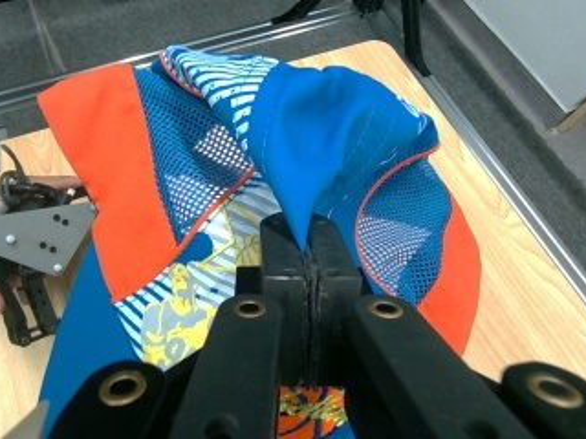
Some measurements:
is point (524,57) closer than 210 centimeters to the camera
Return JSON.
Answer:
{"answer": true}
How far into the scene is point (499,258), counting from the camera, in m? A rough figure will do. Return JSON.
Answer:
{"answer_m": 0.46}
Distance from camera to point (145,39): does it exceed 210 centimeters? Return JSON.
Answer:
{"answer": false}
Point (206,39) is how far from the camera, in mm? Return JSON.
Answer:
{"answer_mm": 1310}
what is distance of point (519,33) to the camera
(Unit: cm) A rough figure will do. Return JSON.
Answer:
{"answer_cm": 137}
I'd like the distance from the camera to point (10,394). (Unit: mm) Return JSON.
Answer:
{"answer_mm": 324}
